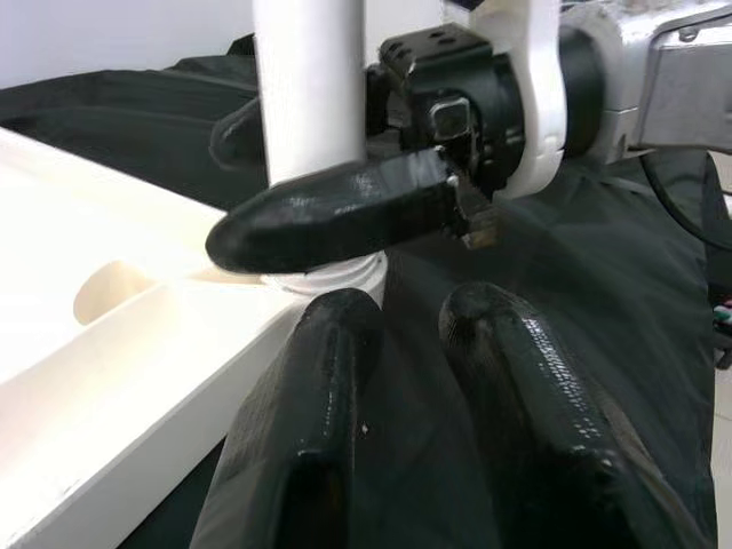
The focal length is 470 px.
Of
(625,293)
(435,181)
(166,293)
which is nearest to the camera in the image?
(435,181)

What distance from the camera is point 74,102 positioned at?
430 mm

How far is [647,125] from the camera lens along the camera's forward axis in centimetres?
16.0

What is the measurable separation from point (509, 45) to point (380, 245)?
72 mm

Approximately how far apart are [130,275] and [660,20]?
21.5 centimetres

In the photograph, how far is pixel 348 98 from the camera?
0.146 m

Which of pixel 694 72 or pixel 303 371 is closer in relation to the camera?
pixel 303 371

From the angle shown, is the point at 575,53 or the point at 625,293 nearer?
the point at 575,53

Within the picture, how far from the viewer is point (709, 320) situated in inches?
9.23

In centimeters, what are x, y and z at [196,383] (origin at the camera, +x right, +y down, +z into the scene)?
(-5.2, 3.4, 13.6)

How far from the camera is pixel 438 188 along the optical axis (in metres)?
0.125

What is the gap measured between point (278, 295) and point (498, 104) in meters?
0.090

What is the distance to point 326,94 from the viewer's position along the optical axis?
142mm

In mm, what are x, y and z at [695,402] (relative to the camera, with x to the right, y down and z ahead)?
(136, 56, 193)

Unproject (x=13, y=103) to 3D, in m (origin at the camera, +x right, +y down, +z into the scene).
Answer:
(-0.320, -0.147, 0.411)

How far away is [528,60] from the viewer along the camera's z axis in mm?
135

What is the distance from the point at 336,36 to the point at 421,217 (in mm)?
61

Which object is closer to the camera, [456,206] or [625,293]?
[456,206]

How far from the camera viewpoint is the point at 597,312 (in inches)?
9.08

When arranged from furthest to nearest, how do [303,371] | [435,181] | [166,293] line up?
[166,293], [435,181], [303,371]

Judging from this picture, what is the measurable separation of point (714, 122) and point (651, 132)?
1.9cm

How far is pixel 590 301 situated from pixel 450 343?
175 mm

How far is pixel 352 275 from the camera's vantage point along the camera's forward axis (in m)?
0.149
